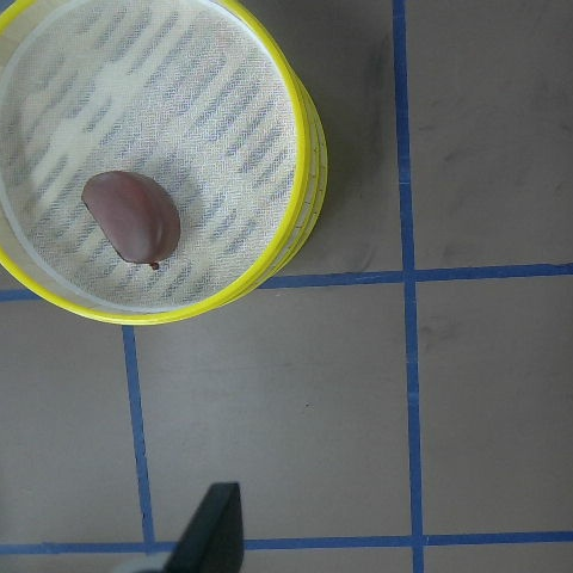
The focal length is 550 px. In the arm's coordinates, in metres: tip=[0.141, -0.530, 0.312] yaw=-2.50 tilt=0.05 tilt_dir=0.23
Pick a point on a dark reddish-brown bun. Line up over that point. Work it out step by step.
Dark reddish-brown bun: pixel (131, 216)
Spot straight below the gripper: (395, 327)
Gap right in the image ≈ -0.165 m
Gap up in the image ≈ 0.091 m
Image right, in the arm's axes = (cos(yaw), sin(yaw)) = (cos(-2.50), sin(-2.50)) = (-0.801, -0.598)
Image up, in the arm's axes = (-sin(yaw), cos(yaw)) = (0.598, -0.801)
Move = gap right * image right + gap up * image up = -0.165 * (-0.801, -0.598) + 0.091 * (0.598, -0.801) = (0.187, 0.026) m
Goal = tip + move = (0.141, -0.530) + (0.187, 0.026) = (0.328, -0.504) m
Distance to move = sqrt(0.187^2 + 0.026^2) = 0.189 m
Lined up before the move (within 0.02 m)? 0.189 >= 0.02, so no
